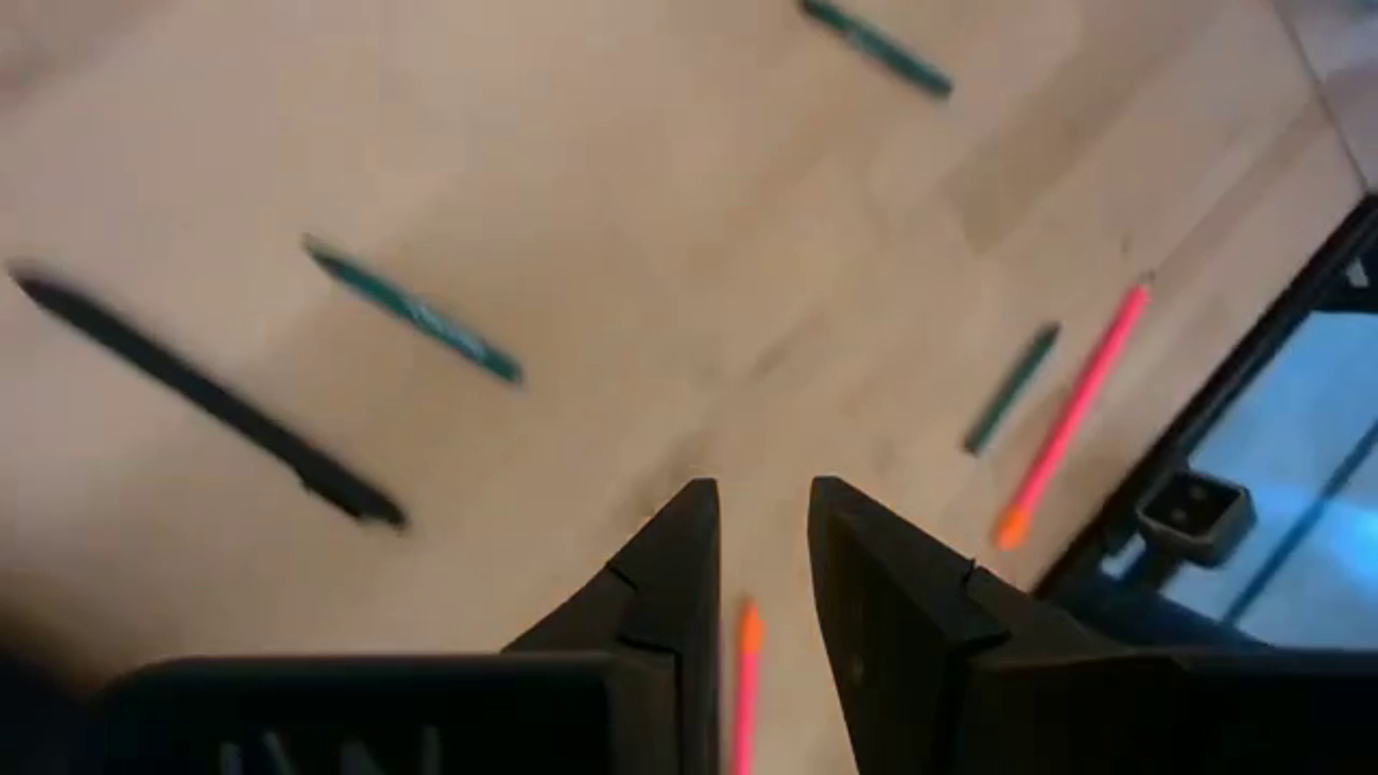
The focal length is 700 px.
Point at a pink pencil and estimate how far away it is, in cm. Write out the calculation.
Pixel: (1013, 528)
Edge pixels: (1003, 547), (1140, 285)
Size in pixels = √((1140 − 1003)² + (547 − 285)²) = 296 px
True size ≈ 17.5 cm
Depth = focal length × true size / size in pixels = 700 × 17.5 / 296 = 41.4 cm
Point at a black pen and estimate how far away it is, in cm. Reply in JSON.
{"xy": [328, 476], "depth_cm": 26.4}
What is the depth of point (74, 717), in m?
0.230
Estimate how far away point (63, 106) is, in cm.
22.0
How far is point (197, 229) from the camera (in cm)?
23.8
